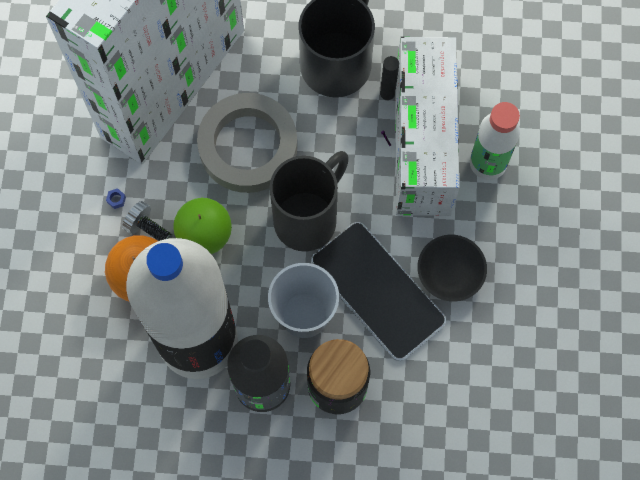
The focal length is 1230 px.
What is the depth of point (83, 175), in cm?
141.2
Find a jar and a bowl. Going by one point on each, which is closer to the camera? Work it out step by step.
Jar: at (338, 376), depth ≈ 124.5 cm
Bowl: at (452, 268), depth ≈ 137.4 cm
Compare the depths: 124.5 < 137.4
Closer: jar
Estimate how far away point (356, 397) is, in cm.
125.8
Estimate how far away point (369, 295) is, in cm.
136.1
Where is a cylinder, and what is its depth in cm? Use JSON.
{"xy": [389, 77], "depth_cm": 138.1}
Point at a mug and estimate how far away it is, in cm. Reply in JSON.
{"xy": [306, 197], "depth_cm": 140.0}
